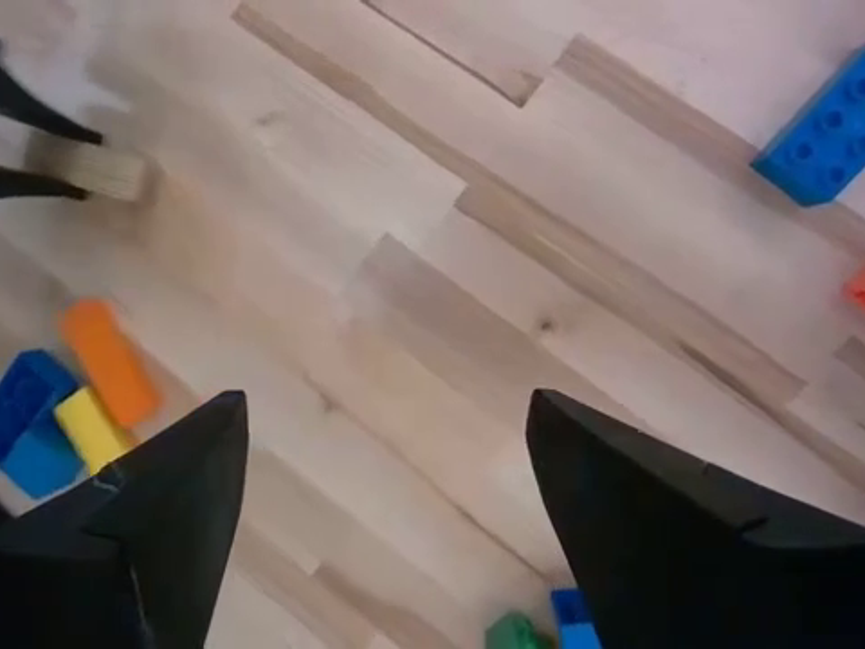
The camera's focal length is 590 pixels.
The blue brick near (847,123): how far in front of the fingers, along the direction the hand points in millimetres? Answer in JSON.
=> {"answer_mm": 160}
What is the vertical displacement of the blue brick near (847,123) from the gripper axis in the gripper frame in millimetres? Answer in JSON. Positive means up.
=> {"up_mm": 49}
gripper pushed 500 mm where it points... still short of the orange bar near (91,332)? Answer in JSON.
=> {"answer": false}
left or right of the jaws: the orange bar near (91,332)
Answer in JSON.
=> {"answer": "left"}
